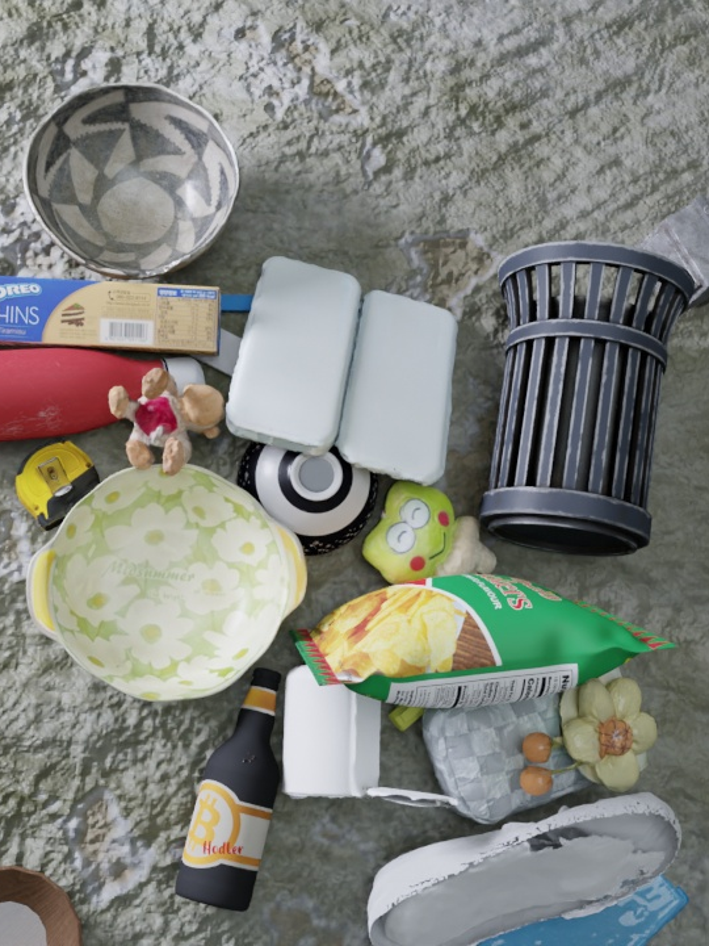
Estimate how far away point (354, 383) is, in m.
0.998
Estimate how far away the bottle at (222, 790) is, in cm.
94.1
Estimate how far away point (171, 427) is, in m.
0.925
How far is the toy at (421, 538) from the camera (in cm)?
101.9
